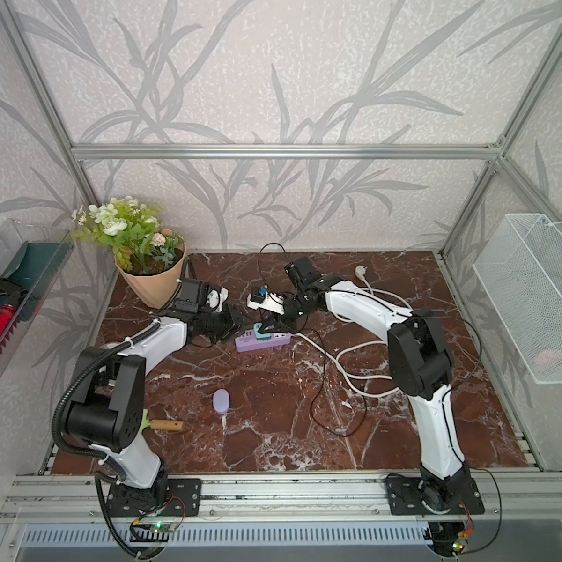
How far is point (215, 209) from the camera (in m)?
1.137
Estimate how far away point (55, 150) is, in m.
0.918
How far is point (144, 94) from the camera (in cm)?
86.1
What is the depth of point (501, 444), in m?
0.823
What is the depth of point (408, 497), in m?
0.743
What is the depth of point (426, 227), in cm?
119.9
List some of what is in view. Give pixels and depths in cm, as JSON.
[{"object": "artificial white flower plant", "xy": [129, 227], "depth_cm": 88.7}, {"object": "green garden fork wooden handle", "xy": [165, 425], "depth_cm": 83.2}, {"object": "aluminium base rail", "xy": [524, 497], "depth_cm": 76.3}]
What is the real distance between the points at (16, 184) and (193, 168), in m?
0.439
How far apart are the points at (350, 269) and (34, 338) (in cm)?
94.0
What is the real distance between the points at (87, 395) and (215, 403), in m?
0.429
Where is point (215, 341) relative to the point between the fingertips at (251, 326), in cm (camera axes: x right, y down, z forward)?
-8.6, 3.0, -5.7
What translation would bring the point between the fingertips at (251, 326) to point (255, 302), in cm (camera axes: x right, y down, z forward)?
1.4, -6.8, -8.4
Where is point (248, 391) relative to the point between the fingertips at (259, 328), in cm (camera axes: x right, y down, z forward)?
-2.7, 16.4, -1.1
